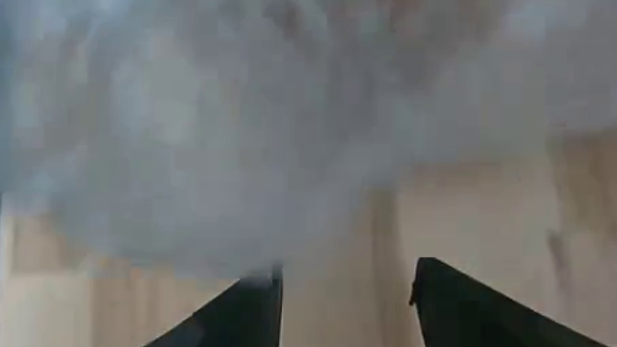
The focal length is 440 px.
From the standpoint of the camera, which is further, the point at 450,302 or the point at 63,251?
the point at 63,251

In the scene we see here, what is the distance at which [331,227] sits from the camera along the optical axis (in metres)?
0.142

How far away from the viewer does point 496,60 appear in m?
0.147

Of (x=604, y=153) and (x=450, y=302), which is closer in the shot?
(x=450, y=302)

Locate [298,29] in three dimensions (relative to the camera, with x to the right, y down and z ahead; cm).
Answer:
(-0.3, -4.9, 15.3)

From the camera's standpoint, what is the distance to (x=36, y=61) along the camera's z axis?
0.162 meters

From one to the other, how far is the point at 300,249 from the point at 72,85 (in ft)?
0.327

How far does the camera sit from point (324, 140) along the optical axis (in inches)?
5.66

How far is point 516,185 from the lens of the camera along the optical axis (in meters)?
0.141

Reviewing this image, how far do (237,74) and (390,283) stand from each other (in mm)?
85

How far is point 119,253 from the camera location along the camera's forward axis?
0.148 metres

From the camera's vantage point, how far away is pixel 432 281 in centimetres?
9.3

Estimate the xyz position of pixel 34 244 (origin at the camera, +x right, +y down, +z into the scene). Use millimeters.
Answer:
(-97, 25, 153)

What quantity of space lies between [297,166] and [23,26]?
117mm

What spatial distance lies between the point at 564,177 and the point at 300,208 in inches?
3.32

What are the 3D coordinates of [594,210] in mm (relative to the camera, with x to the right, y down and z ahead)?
(89, 11, 136)

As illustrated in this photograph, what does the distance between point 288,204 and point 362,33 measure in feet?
0.206

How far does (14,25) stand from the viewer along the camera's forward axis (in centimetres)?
16.6

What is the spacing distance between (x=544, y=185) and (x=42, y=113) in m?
0.171

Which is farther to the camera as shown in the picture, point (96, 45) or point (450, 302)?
point (96, 45)

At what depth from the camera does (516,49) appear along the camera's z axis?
148mm

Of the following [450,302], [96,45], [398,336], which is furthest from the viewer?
[96,45]

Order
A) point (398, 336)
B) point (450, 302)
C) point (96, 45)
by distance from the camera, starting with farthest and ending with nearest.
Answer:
point (96, 45), point (398, 336), point (450, 302)
